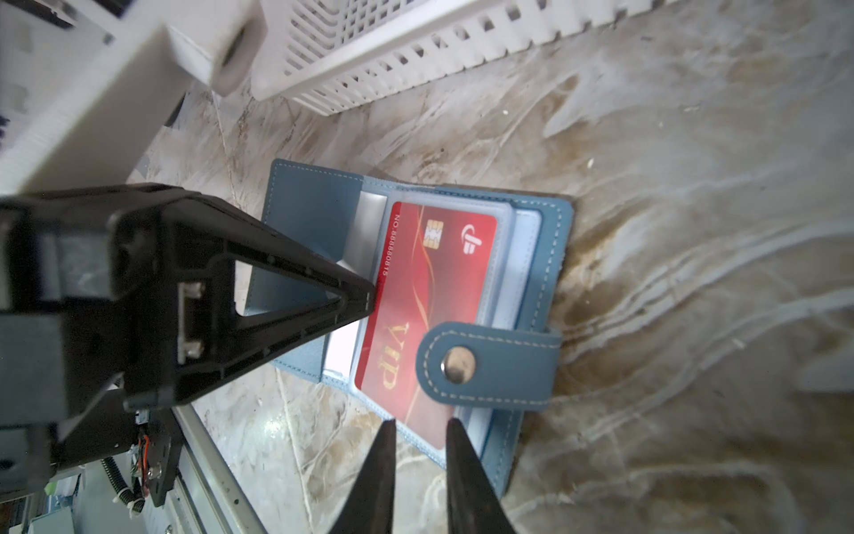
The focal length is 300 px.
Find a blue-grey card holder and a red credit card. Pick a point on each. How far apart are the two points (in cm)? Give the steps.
Blue-grey card holder: at (312, 195), depth ≈ 15.6 cm
Red credit card: at (437, 251), depth ≈ 12.4 cm
Offset across the image ≈ 6.9 cm
Depth offset = 15.6 - 12.4 = 3.2 cm
Straight-line distance = sqrt(offset across the image^2 + depth offset^2) = sqrt(6.9^2 + 3.2^2) = 7.6 cm
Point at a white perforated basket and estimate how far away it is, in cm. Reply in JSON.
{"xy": [345, 52], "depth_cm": 11.9}
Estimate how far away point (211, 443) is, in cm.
25.2
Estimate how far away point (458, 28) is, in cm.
10.8
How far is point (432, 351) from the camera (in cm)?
8.0
